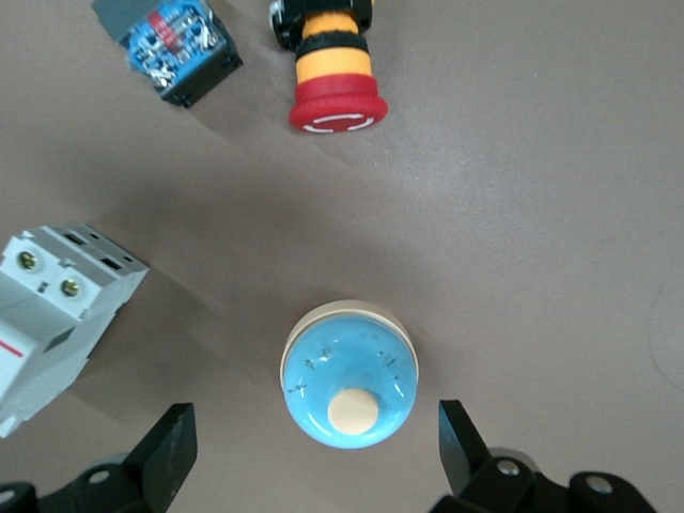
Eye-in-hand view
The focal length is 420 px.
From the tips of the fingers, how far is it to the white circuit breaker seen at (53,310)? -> 10.3 centimetres in a straight line.
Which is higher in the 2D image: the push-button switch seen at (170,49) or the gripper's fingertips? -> In the 2D image, the push-button switch seen at (170,49) appears higher than the gripper's fingertips.
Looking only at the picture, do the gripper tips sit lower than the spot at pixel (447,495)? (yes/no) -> No.
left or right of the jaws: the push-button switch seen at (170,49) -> My answer: left.
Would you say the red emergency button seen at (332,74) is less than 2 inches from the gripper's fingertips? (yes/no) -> no
